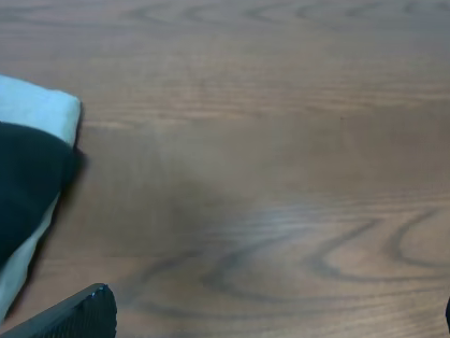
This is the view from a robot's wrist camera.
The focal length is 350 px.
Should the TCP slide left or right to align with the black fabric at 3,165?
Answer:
Left.
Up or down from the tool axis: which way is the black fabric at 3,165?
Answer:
Down.
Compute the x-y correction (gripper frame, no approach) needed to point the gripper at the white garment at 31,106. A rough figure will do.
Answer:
Left: 27 cm, down: 3 cm.
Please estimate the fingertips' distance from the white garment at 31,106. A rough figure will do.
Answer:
Approx. 41 cm.
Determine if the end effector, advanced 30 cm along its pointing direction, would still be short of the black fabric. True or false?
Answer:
False.
